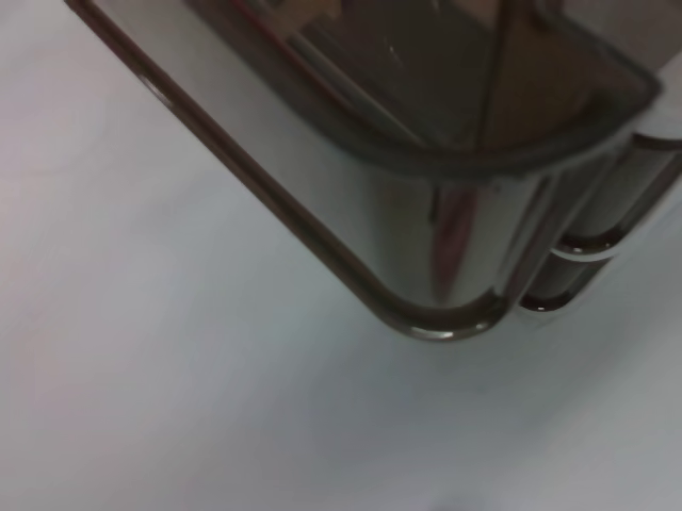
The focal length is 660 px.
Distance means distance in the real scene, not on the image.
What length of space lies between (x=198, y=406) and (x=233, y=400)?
18 mm

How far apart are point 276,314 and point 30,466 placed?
14.5 centimetres

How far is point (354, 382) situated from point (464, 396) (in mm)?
53

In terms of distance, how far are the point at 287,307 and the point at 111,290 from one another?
0.093 m

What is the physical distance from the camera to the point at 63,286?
1.140 ft

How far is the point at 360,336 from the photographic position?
32.9 cm

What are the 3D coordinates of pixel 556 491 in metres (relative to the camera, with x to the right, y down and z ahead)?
(0.107, 0.111, 0.307)

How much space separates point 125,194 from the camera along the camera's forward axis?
13.97 inches

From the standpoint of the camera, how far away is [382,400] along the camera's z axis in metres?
0.323

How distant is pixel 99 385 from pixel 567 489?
9.10 inches

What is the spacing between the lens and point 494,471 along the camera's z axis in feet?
1.023

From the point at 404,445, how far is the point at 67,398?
0.171 m

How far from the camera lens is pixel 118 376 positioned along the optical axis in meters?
0.338

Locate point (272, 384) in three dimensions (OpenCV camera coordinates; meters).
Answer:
(-0.026, 0.068, 0.330)

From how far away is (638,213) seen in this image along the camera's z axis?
0.200 metres

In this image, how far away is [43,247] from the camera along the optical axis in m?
0.352

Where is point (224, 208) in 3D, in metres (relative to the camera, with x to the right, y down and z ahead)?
(-0.052, -0.022, 0.349)

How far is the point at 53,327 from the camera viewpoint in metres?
0.345
